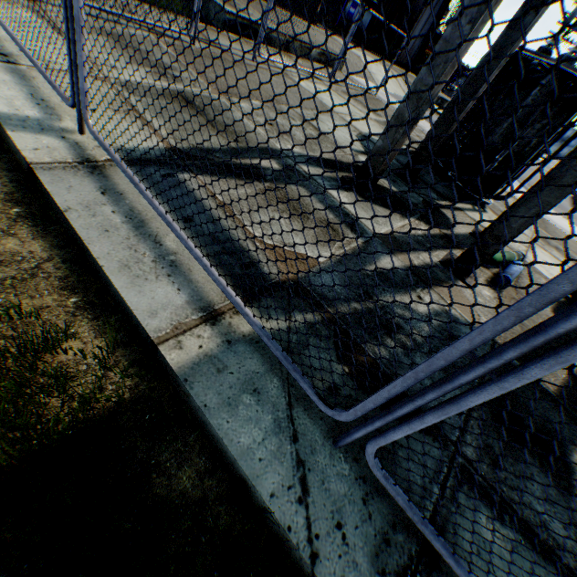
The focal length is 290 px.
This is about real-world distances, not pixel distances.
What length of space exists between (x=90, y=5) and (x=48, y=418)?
274 inches

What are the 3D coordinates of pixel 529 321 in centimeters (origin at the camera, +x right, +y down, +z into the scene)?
(370, 51, 447)

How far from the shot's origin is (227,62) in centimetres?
685

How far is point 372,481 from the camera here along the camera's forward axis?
6.30ft

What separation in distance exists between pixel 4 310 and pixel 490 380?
2573mm

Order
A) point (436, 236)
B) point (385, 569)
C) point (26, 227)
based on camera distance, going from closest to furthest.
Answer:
point (385, 569), point (26, 227), point (436, 236)

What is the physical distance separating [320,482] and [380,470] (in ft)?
1.21

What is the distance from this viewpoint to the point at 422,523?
1693 mm

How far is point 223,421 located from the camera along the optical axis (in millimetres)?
1787

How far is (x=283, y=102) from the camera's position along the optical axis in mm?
6601

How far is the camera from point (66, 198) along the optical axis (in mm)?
2386

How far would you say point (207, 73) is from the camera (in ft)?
19.0

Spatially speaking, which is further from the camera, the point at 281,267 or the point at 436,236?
the point at 436,236

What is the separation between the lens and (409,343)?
117 inches

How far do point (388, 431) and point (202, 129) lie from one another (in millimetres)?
4347

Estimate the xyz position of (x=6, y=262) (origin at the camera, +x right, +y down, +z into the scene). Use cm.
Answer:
(-197, -18, 205)

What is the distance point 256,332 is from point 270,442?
79cm

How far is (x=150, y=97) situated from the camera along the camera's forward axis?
4130 mm

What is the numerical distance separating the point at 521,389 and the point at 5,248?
4983 millimetres

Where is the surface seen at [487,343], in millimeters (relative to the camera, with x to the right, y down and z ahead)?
(2446, 678, 3579)

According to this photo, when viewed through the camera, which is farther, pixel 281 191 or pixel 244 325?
pixel 281 191

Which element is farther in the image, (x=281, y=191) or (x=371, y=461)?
(x=281, y=191)

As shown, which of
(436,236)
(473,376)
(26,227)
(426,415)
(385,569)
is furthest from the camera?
(436,236)
